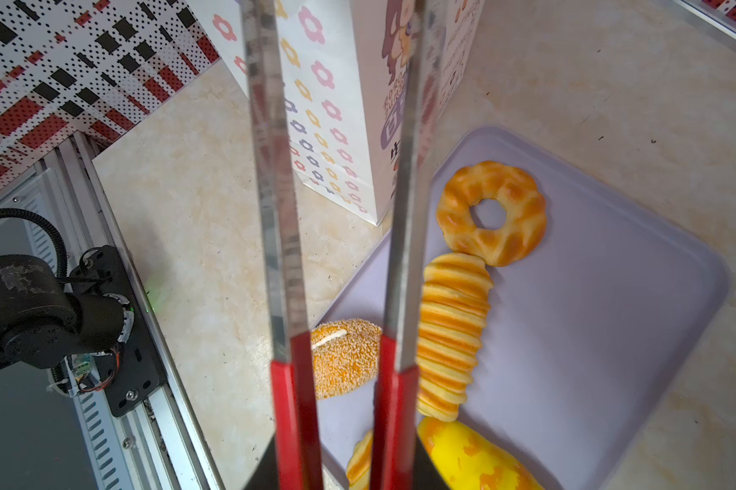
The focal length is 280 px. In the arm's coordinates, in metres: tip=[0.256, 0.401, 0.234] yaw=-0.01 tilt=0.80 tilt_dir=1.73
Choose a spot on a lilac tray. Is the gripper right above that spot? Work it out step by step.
Lilac tray: at (605, 307)
Going straight down, the gripper lands at: (340, 408)
Offset right in the picture: about 0.221 m
Offset up in the picture: about 0.049 m
Picture right, in the arm's axes = (cos(yaw), sin(yaw)) = (cos(-0.01), sin(-0.01)) = (1.000, -0.010)
Picture up, in the arm's axes = (-sin(yaw), cos(yaw)) = (0.010, 1.000)
Move = offset right * picture right + offset up * picture up = 0.221 * (1.000, -0.010) + 0.049 * (0.010, 1.000) = (0.221, 0.047) m
Goal = tip + move = (0.256, 0.401) + (0.221, 0.047) = (0.477, 0.448) m
Length of the move = sqrt(0.221^2 + 0.047^2) = 0.226 m
Lined up (within 0.02 m)? 0.226 >= 0.02, so no
